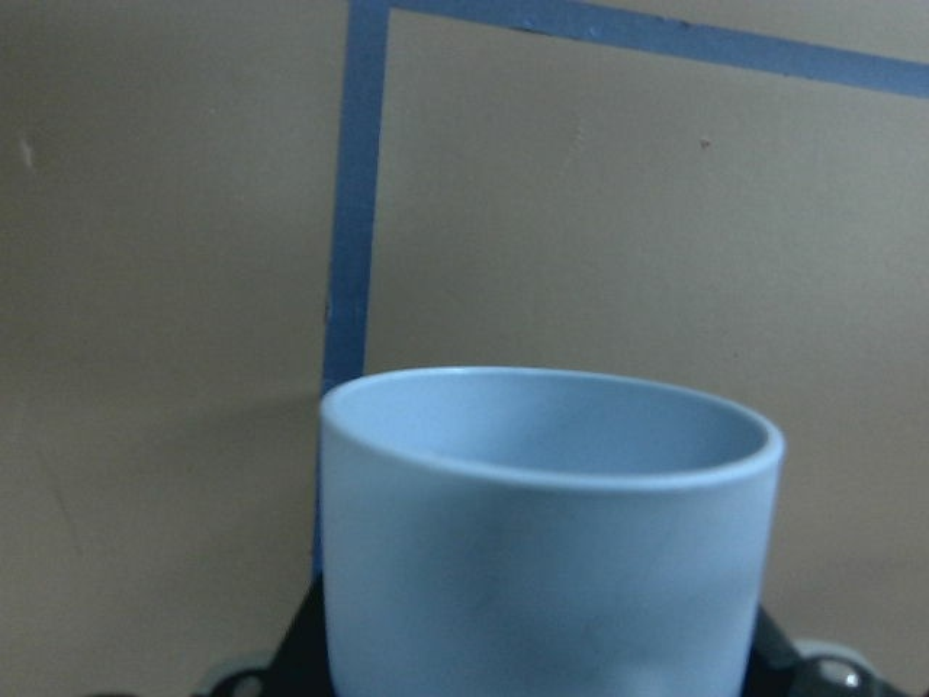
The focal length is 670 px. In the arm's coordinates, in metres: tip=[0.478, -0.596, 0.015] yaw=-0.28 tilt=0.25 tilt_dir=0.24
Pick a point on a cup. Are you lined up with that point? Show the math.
Cup: at (543, 533)
Going straight down, the gripper lands at: (500, 573)
Offset right in the picture ≈ -0.014 m (measured in the arm's xy plane; from this camera angle, the point appears right of the landing spot)
Offset up in the picture ≈ 0.030 m
Picture right, in the arm's axes = (cos(yaw), sin(yaw)) = (cos(-0.28), sin(-0.28)) = (0.961, -0.276)
Picture up, in the arm's axes = (-sin(yaw), cos(yaw)) = (0.276, 0.961)
Move = offset right * picture right + offset up * picture up = -0.014 * (0.961, -0.276) + 0.030 * (0.276, 0.961) = (-0.005, 0.033) m
Goal = tip + move = (0.478, -0.596) + (-0.005, 0.033) = (0.473, -0.563) m
Length of the move = sqrt((-0.005)^2 + 0.033^2) = 0.033 m
Lined up (within 0.02 m)? 0.033 >= 0.02, so no
